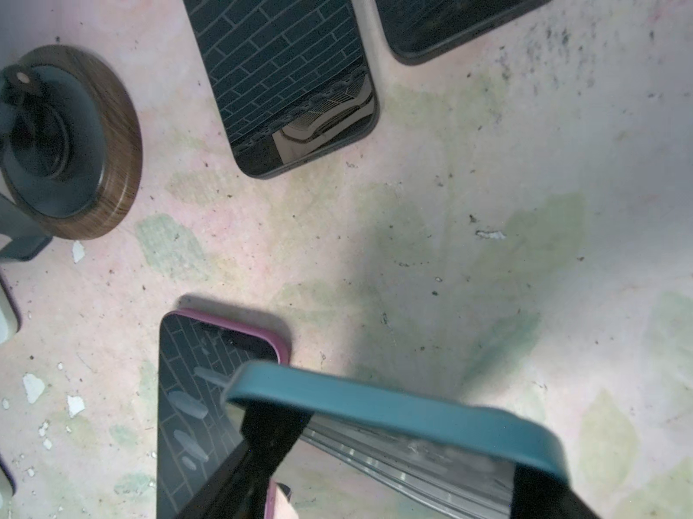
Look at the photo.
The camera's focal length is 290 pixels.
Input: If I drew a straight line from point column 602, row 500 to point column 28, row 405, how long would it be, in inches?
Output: 14 inches
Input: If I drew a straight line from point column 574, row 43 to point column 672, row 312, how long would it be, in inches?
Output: 4 inches
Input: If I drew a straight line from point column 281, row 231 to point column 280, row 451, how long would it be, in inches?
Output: 4 inches
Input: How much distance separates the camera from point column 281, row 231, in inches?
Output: 6 inches
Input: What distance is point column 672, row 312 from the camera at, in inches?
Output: 4 inches
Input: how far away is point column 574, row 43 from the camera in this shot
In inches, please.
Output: 4 inches
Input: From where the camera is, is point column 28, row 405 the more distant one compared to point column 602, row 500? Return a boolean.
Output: true
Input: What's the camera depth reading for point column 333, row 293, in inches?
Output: 6 inches
